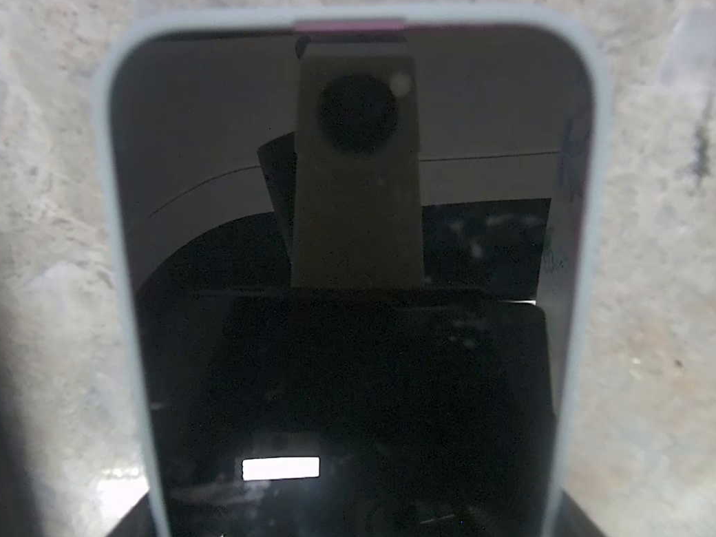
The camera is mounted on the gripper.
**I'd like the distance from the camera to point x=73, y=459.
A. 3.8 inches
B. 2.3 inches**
A. 3.8 inches

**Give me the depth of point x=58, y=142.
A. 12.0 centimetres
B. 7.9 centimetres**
B. 7.9 centimetres

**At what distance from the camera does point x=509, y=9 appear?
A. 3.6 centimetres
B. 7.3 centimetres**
B. 7.3 centimetres

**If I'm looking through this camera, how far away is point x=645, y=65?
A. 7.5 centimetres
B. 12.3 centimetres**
A. 7.5 centimetres

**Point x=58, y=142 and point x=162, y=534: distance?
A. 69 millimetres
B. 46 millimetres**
A. 69 millimetres

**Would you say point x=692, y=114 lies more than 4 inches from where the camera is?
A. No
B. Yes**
A. No

